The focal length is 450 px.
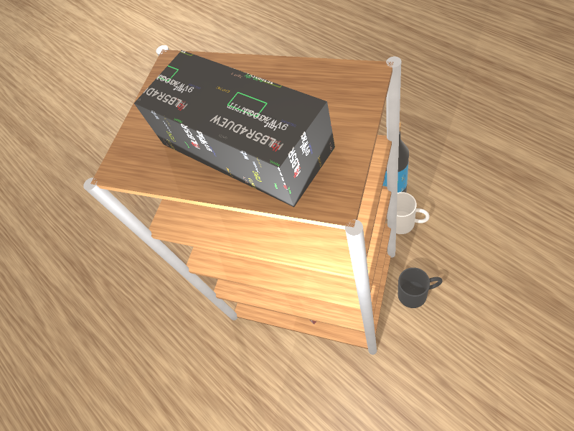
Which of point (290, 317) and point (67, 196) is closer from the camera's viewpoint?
point (290, 317)

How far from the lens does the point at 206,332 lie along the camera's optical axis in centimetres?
124.1

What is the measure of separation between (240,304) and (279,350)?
0.166 meters

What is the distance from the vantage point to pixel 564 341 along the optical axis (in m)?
1.058

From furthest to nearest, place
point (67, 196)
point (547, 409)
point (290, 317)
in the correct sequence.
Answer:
point (67, 196)
point (290, 317)
point (547, 409)

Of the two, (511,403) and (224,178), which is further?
(511,403)

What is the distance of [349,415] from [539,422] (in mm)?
418

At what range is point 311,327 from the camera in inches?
46.50

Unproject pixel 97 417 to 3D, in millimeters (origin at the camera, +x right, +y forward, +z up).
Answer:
(-500, 1191, -534)

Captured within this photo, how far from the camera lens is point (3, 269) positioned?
148.2cm

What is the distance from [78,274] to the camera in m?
1.414

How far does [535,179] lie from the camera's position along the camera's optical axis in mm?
1262

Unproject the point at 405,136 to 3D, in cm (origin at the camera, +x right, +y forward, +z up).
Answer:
(37.3, 141.5, 24.7)

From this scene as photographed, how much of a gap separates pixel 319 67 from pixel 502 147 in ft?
2.910

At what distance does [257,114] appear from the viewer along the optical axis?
20.73 inches

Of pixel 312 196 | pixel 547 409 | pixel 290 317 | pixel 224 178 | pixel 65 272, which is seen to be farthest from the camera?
pixel 65 272

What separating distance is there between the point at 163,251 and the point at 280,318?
473mm

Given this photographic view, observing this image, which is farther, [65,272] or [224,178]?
[65,272]

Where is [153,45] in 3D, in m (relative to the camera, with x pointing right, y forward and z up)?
(-0.556, 1.873, 0.705)

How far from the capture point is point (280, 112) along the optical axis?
0.521 m

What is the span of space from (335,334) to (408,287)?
0.750ft

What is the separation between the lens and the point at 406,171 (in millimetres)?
1211

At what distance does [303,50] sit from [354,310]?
42.31 inches
